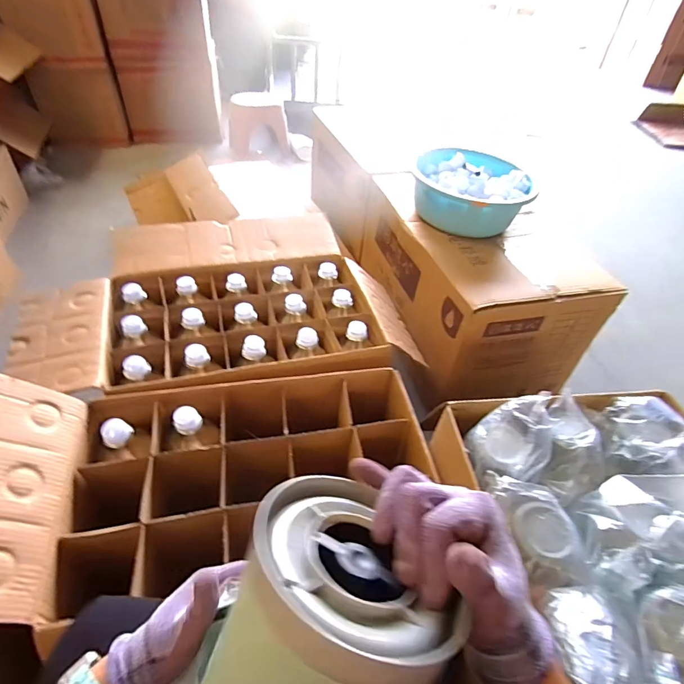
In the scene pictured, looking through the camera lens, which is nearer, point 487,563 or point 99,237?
point 487,563

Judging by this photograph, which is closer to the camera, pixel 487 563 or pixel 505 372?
pixel 487 563

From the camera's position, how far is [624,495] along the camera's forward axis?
2.079 feet

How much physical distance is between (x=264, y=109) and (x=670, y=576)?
263.3 cm

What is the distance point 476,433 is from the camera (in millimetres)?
719

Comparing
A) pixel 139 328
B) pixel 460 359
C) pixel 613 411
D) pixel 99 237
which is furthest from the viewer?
pixel 99 237

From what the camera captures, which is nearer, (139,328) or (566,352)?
(139,328)

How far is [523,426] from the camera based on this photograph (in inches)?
27.37

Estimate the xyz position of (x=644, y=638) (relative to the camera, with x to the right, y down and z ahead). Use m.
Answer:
(0.377, 0.368, 0.538)

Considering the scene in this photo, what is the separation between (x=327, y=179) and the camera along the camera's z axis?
1.94 meters

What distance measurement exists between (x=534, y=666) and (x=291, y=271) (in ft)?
3.24

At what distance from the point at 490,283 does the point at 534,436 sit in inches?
18.13

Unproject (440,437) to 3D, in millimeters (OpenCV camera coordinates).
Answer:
(173, 169, 762)

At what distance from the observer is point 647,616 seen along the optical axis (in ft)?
1.84

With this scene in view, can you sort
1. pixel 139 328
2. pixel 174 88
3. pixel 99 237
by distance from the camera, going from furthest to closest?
1. pixel 174 88
2. pixel 99 237
3. pixel 139 328

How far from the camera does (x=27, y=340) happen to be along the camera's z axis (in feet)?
2.87

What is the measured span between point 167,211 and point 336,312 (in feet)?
3.61

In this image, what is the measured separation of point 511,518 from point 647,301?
1572 mm

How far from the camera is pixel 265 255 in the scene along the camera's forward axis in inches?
45.46

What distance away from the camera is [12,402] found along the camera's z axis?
673 mm

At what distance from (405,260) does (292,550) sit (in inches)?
42.98

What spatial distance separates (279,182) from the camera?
82.64 inches

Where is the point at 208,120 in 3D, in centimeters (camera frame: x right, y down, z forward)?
(-76.3, -126.7, 246.8)
